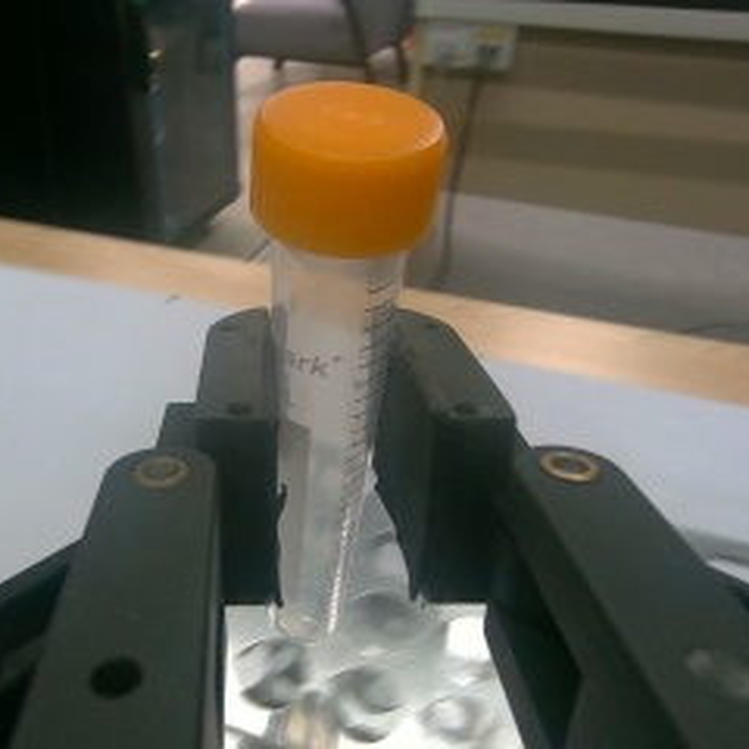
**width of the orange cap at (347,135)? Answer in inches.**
0.7

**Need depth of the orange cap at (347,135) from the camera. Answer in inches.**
2.6

